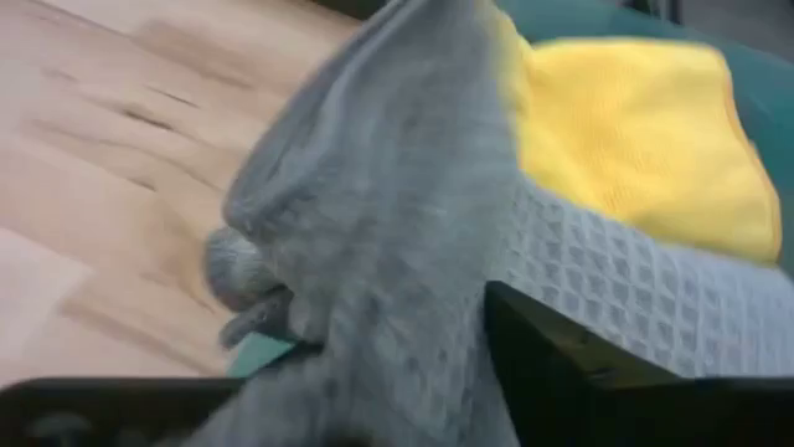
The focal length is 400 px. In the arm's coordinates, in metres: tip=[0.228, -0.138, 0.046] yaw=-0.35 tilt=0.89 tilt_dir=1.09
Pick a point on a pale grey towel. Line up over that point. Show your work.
Pale grey towel: at (397, 186)
Where the gripper would land: (438, 293)
Offset right in the picture ≈ -0.013 m
Offset up in the picture ≈ 0.026 m
Picture right, in the arm's axes = (cos(yaw), sin(yaw)) = (cos(-0.35), sin(-0.35)) = (0.939, -0.343)
Picture up, in the arm's axes = (-sin(yaw), cos(yaw)) = (0.343, 0.939)
Move = offset right · picture right + offset up · picture up = -0.013 · (0.939, -0.343) + 0.026 · (0.343, 0.939) = (-0.003, 0.029) m
Goal = tip + move = (0.228, -0.138) + (-0.003, 0.029) = (0.225, -0.109) m
Distance to move = √((-0.003)² + 0.029²) = 0.029 m
Lined up already (within 0.02 m)? 0.029 ≥ 0.02, so no
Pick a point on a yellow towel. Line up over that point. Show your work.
Yellow towel: at (633, 137)
Where the gripper would land: (438, 293)
Offset right in the picture ≈ 0.090 m
Offset up in the picture ≈ 0.078 m
Picture right, in the arm's axes = (cos(yaw), sin(yaw)) = (cos(-0.35), sin(-0.35)) = (0.939, -0.343)
Picture up, in the arm's axes = (-sin(yaw), cos(yaw)) = (0.343, 0.939)
Move = offset right · picture right + offset up · picture up = 0.090 · (0.939, -0.343) + 0.078 · (0.343, 0.939) = (0.111, 0.042) m
Goal = tip + move = (0.228, -0.138) + (0.111, 0.042) = (0.339, -0.096) m
Distance to move = √(0.111² + 0.042²) = 0.119 m
Lined up already (within 0.02 m)? 0.119 ≥ 0.02, so no
